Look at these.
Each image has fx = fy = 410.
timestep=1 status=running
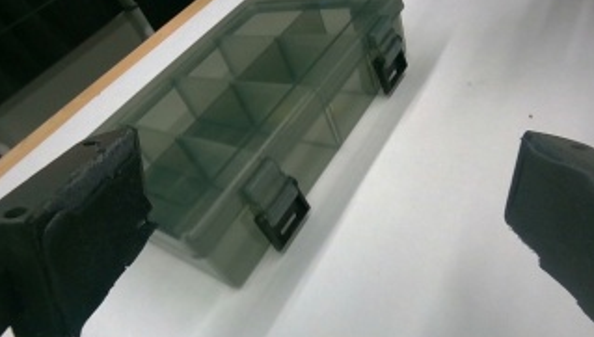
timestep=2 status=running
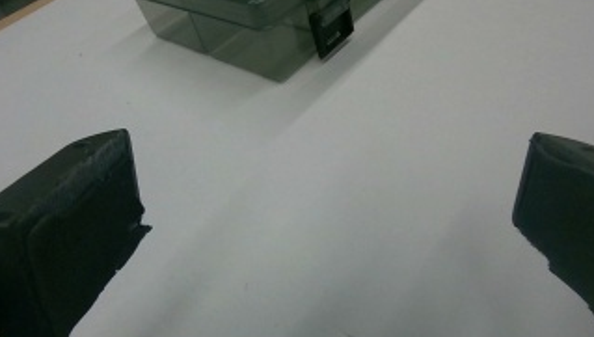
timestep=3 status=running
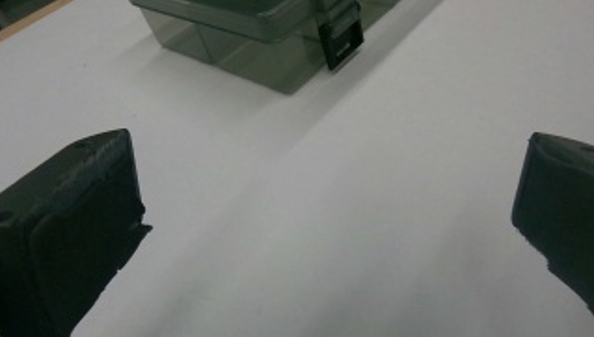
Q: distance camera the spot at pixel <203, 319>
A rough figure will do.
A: 0.14 m.
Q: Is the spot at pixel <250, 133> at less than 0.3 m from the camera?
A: Yes.
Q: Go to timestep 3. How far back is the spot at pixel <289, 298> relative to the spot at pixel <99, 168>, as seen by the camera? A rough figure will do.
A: 0.06 m.
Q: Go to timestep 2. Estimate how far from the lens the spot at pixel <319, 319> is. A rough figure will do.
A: 0.13 m.
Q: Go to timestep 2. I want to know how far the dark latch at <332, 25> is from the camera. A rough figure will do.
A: 0.21 m.
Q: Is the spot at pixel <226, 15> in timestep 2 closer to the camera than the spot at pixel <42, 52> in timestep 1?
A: Yes.
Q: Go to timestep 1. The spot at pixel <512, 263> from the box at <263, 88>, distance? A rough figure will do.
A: 0.15 m.
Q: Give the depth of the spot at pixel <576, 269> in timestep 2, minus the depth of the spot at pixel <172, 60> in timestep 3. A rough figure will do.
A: -0.19 m.
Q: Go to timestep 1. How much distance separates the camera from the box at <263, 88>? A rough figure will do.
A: 0.23 m.
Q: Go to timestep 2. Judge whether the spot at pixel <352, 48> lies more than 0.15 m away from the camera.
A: Yes.
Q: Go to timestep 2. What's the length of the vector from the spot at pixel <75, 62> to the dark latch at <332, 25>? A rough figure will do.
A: 0.19 m.
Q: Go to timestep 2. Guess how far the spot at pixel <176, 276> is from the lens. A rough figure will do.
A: 0.15 m.
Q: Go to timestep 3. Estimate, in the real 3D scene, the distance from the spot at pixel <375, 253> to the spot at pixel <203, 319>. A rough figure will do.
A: 0.06 m.
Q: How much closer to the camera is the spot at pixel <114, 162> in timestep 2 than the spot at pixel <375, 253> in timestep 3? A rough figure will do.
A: 0.06 m.
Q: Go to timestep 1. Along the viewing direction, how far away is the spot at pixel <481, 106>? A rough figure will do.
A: 0.21 m.
